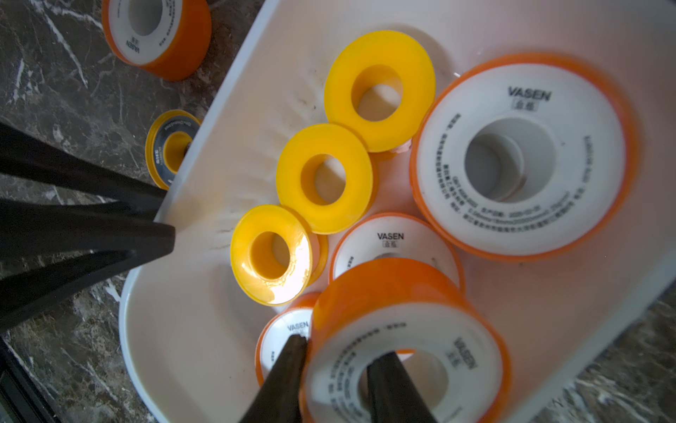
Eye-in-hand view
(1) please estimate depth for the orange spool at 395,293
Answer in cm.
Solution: 7.3 centimetres
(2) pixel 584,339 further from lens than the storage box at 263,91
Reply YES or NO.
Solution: NO
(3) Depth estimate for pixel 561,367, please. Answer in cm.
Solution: 7.8 centimetres
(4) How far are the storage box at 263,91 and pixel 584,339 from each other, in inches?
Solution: 6.1 inches
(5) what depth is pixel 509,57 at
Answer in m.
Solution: 0.090 metres
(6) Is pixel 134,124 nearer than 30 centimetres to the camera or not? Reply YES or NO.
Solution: YES
